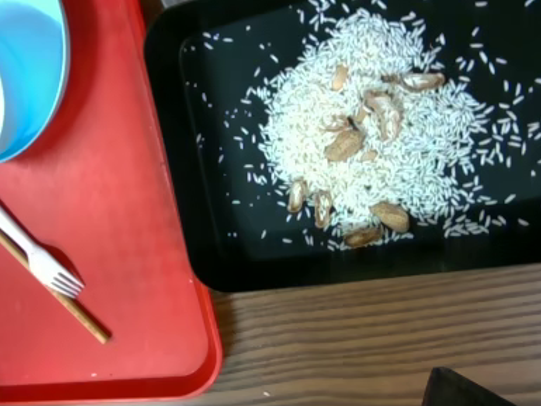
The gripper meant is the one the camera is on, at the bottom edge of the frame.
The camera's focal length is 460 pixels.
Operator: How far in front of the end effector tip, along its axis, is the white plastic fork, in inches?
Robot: 10.2 inches
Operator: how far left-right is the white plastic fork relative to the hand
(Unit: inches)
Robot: left: 5.3 inches
